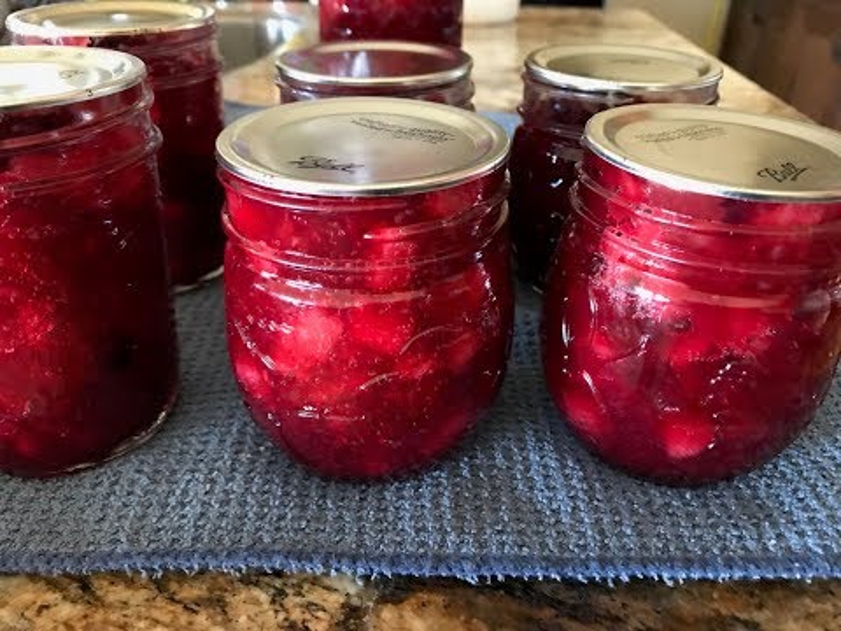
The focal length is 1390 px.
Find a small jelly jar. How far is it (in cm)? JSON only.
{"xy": [365, 279], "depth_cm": 31.8}
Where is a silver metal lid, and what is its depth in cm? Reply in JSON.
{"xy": [360, 146], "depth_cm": 33.7}
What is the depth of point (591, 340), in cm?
34.1
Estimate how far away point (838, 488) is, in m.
0.348
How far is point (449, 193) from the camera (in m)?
0.317
